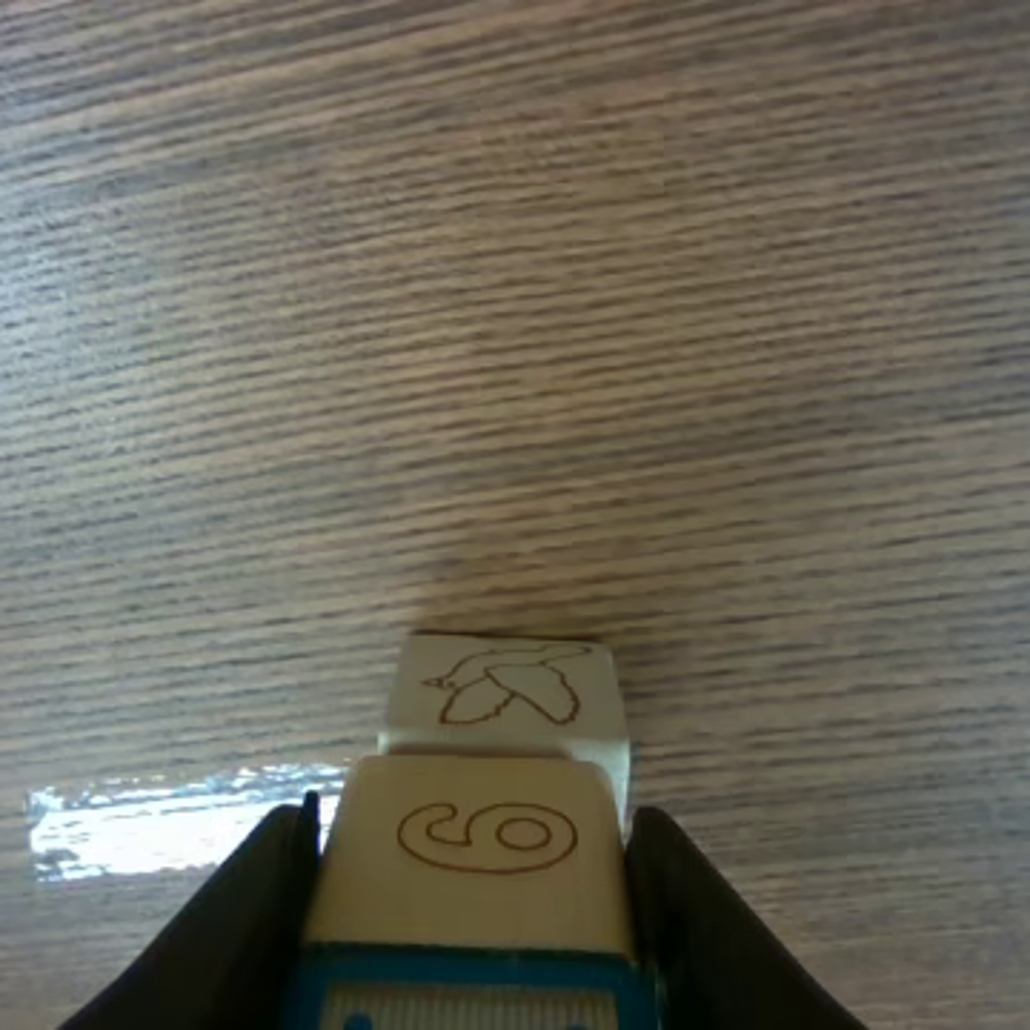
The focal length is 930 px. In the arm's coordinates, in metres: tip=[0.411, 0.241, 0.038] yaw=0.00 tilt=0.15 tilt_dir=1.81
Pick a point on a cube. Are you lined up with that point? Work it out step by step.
Cube: at (496, 696)
Going straight down, the gripper lands at: (470, 852)
Gap right in the picture ≈ 0.002 m
Gap up in the picture ≈ 0.001 m
Picture right, in the arm's axes = (cos(yaw), sin(yaw)) = (cos(0.00), sin(0.00)) = (1.000, 0.000)
Picture up, in the arm's axes = (-sin(yaw), cos(yaw)) = (0.000, 1.000)
Move = gap right × picture right + gap up × picture up = 0.002 × (1.000, 0.000) + 0.001 × (0.000, 1.000) = (0.002, 0.001) m
New position = tip + move = (0.411, 0.241) + (0.002, 0.001) = (0.413, 0.242) m
Distance to move = √(0.002² + 0.001²) = 0.002 m
Lined up (within 0.02 m)? 0.002 < 0.02, so yes
